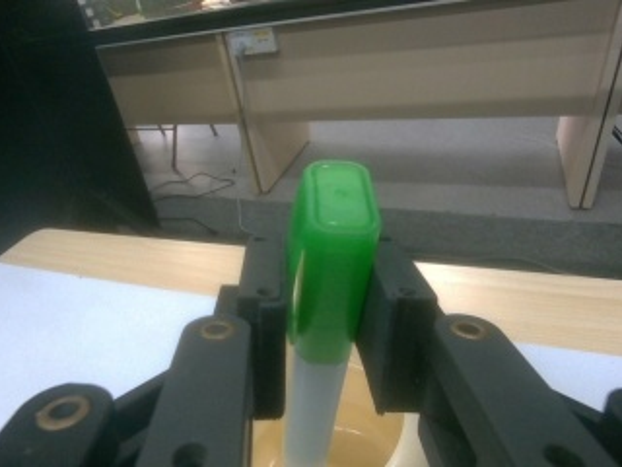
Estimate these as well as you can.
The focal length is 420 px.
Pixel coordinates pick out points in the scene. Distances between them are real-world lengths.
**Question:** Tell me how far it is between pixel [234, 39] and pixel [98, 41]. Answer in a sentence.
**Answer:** The distance is about 0.44 metres.

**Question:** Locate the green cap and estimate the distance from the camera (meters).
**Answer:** [333, 255], 0.08 metres

